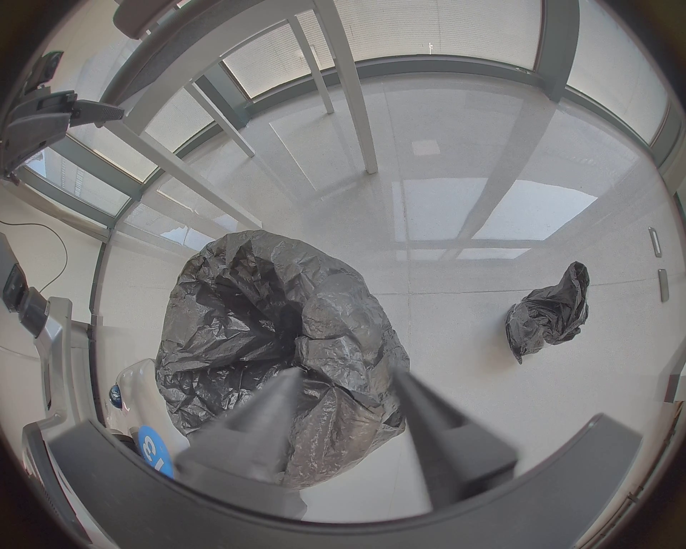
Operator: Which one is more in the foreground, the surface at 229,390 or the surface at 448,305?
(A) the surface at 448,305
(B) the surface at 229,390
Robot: (B)
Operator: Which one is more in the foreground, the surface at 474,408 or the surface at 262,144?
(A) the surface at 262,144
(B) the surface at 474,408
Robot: (B)
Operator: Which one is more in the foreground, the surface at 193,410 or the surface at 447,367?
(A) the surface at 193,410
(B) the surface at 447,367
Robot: (A)
